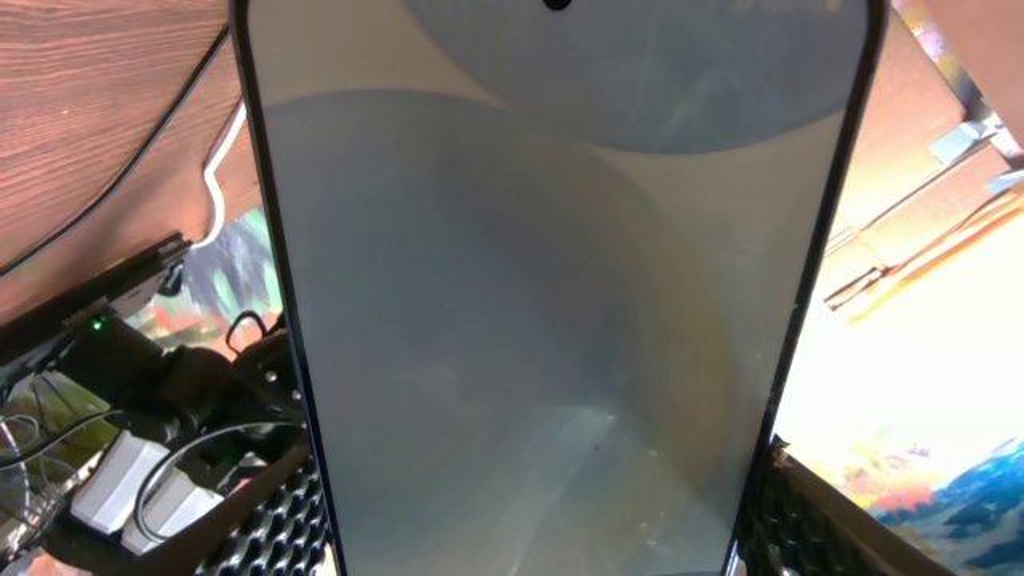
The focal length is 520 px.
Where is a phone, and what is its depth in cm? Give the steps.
Pixel: (552, 165)
Edge pixels: (282, 287), (811, 287)
Span in the image = 811 - 282 = 529 px
Real span ≈ 7.4 cm
Distance from the camera = focal length * real span / span in the image = 520 * 7.4 / 529 = 7.3 cm
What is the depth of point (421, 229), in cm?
7.1
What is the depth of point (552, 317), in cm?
7.4
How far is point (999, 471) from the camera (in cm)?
108.8
